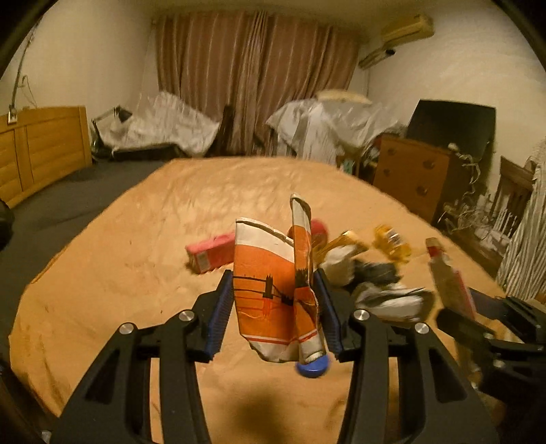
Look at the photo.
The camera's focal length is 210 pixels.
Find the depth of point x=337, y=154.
Close to 1.99 m.

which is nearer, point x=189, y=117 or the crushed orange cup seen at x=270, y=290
The closer one is the crushed orange cup seen at x=270, y=290.

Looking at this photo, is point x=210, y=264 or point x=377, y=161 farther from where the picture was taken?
The more distant is point x=377, y=161.

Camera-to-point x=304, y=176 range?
1.03 m from the camera.

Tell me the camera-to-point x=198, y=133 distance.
Approximately 1.95 m.

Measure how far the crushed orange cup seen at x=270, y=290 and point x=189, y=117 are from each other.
About 2.51 m.

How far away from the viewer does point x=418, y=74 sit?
I'd say 1.33 m.

